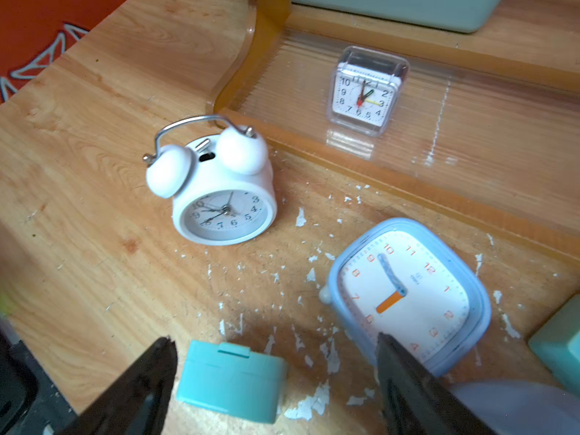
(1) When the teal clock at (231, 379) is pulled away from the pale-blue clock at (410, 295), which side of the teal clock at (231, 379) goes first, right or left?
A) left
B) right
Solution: A
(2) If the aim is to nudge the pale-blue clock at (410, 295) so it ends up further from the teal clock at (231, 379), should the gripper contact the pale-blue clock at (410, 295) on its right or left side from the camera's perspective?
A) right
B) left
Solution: B
